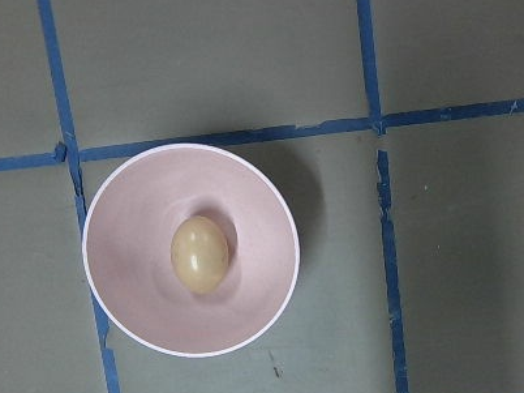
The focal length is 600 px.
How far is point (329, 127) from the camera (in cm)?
46.6
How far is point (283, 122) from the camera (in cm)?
46.7
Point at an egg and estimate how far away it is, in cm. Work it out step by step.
Location: (198, 244)
Opposite edges: (200, 216), (200, 294)
Apparent size = 294 − 216 = 78 px
True size ≈ 5.9 cm
Depth = focal length × true size ÷ apparent size = 600 × 5.9 ÷ 78 = 45.4 cm
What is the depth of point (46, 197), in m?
0.48
